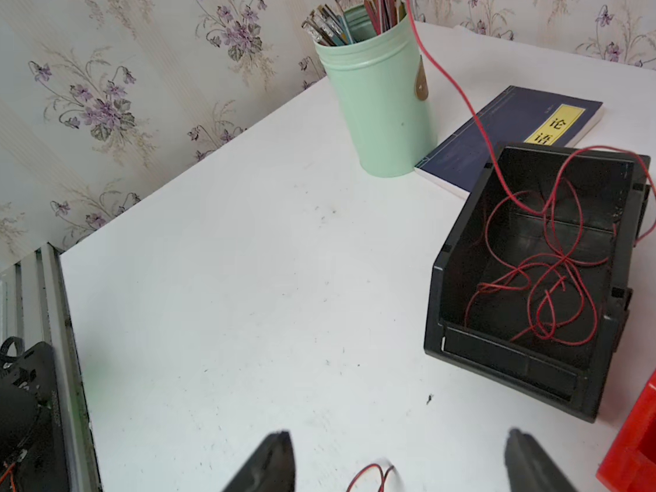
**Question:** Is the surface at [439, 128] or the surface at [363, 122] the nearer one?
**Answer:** The surface at [363, 122].

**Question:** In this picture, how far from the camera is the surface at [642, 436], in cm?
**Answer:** 18.5 centimeters.

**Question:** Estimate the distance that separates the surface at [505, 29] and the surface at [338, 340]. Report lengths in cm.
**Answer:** 56.2 centimeters.

